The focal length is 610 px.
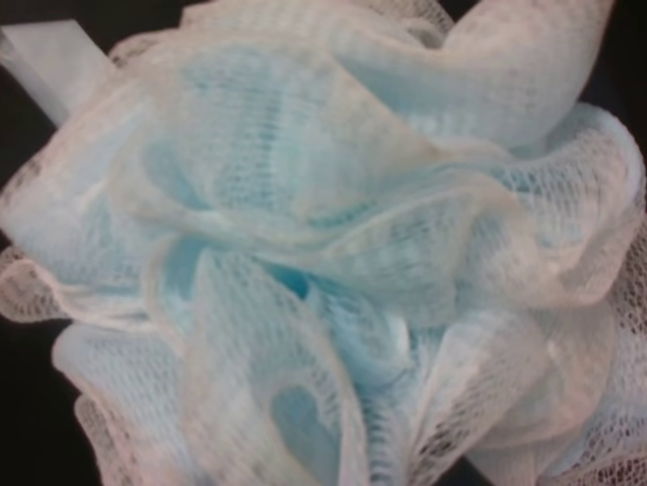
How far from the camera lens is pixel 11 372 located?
0.831 feet

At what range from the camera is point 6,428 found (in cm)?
25.2
